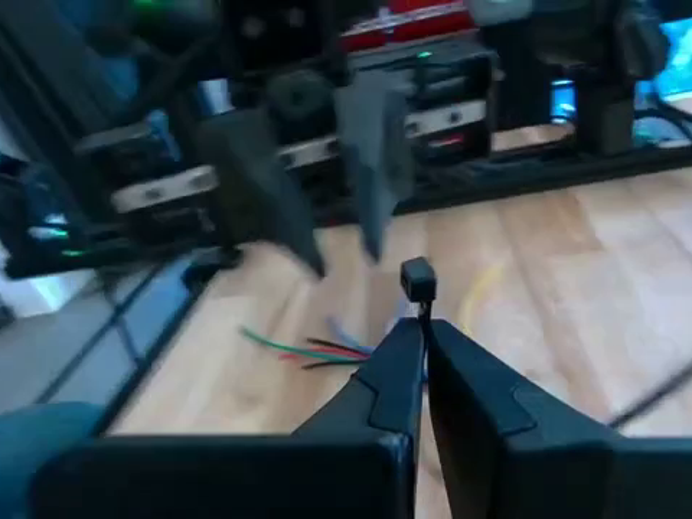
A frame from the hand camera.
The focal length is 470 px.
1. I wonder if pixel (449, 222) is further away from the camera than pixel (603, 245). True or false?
true
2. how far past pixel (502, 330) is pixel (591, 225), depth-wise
Depth difference is 7.0cm.
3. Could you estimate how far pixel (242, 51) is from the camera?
Its depth is about 20.2cm.
